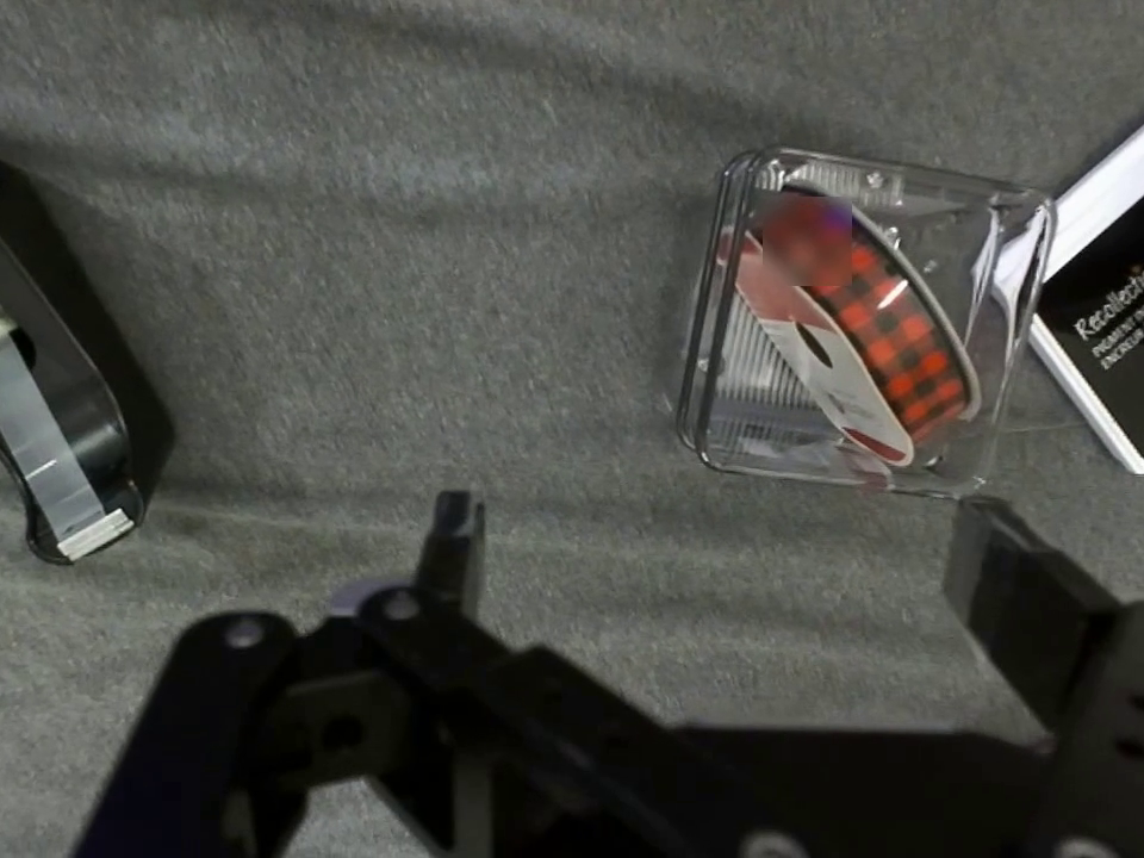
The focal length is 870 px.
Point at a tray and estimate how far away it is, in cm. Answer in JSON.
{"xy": [753, 387], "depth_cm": 29.9}
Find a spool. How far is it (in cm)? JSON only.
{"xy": [890, 340], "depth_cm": 25.2}
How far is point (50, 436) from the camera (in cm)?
29.7
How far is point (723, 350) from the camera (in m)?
0.30
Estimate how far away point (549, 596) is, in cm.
39.2
